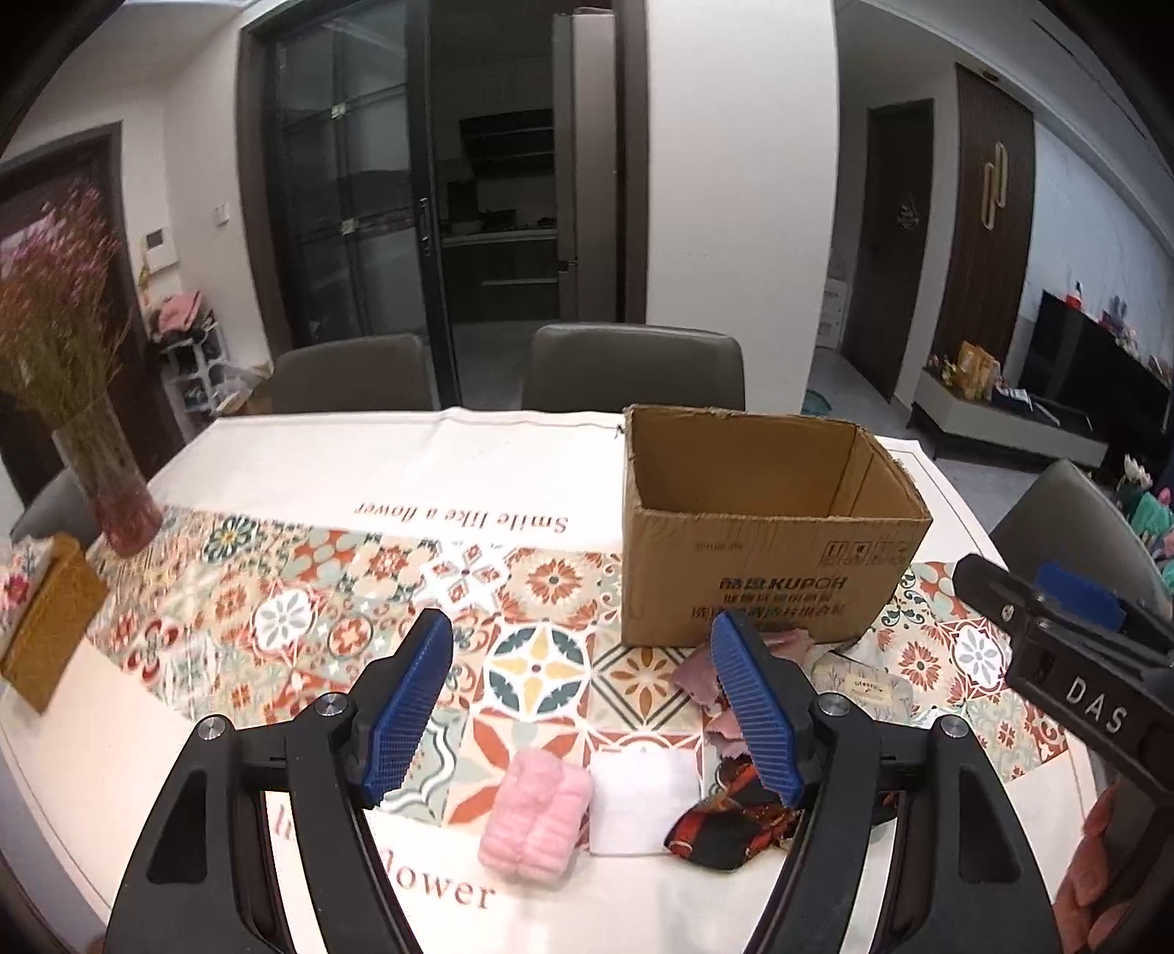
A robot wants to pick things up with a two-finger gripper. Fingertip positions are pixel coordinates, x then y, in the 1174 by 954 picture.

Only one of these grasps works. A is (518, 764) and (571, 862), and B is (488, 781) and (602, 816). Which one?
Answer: B

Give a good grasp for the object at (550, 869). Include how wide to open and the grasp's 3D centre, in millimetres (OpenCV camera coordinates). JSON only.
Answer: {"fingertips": [[480, 801], [597, 837]], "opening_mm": 81, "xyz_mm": [-29, 208, 238]}

